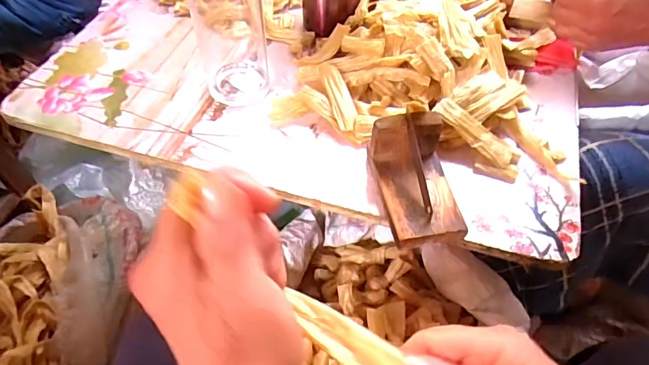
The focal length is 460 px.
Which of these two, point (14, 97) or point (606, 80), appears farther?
point (606, 80)

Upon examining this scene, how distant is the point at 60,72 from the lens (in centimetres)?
52.3

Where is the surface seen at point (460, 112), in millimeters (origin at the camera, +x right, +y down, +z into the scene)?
(133, -68, 447)

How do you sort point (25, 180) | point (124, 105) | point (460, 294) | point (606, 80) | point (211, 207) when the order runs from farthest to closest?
point (25, 180) → point (606, 80) → point (124, 105) → point (460, 294) → point (211, 207)

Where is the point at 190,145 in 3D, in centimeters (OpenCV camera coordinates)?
(-13.5, -3.7, 45.9)

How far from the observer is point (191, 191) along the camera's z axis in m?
0.18

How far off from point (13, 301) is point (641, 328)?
0.98 meters

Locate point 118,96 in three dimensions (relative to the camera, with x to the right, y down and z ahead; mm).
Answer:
(-225, -94, 499)

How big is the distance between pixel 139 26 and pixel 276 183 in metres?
0.30

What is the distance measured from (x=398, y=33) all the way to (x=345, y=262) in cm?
25.9

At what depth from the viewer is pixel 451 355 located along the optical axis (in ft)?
0.71

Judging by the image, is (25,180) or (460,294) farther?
(25,180)

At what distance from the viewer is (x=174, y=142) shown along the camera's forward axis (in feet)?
1.51

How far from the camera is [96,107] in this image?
19.33 inches

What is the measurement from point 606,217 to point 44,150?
96.6 centimetres

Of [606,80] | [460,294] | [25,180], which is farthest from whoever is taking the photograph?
[25,180]

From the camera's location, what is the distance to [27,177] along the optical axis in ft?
2.67

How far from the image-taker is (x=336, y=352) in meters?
0.22

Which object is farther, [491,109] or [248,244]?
[491,109]

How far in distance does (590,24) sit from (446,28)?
160 millimetres

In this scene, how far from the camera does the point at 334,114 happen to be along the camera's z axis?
467 mm

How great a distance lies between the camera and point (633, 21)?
1.571 ft

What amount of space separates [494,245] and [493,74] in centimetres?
19.2
